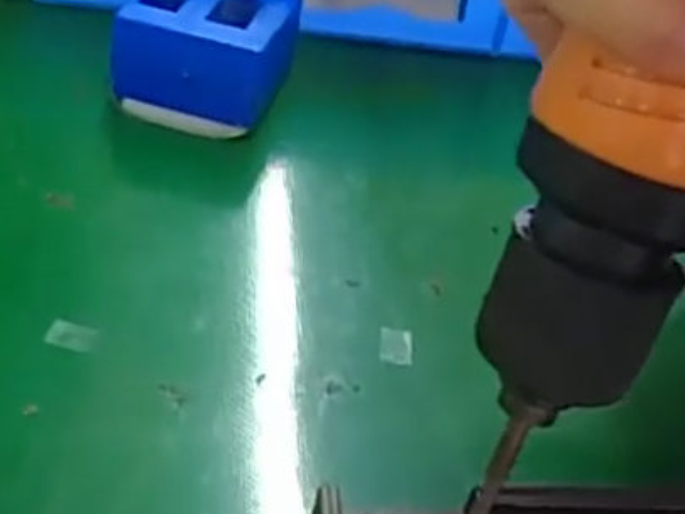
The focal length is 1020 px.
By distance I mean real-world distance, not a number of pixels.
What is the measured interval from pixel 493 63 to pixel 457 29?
22mm

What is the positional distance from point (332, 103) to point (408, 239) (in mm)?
98

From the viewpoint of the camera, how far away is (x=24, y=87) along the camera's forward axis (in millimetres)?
337

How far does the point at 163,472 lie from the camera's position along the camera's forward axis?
23.7 cm

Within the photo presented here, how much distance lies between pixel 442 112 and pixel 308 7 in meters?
0.065

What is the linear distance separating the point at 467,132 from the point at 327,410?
0.170m

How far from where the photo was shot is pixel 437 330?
284 millimetres

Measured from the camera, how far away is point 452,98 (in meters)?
0.395

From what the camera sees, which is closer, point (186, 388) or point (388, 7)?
point (186, 388)

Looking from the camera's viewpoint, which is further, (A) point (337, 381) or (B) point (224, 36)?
(B) point (224, 36)

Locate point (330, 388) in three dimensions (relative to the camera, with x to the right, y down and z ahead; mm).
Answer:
(-3, 34, 264)

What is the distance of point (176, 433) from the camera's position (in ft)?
0.808

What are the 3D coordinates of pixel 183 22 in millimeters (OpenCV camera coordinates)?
(-50, -74, 317)

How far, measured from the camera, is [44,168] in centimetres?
30.8

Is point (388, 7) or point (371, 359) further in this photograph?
point (388, 7)

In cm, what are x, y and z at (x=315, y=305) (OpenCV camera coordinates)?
(-0.8, 1.3, 28.4)

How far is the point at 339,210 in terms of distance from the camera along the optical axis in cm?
31.5

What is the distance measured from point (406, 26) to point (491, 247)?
108 millimetres

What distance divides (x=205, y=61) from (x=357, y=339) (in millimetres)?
104

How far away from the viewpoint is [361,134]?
0.391 meters

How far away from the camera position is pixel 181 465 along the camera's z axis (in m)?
0.239

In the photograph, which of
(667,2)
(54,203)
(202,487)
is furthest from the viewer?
(54,203)

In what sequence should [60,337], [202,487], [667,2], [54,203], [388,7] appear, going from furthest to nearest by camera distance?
[388,7] → [54,203] → [60,337] → [202,487] → [667,2]
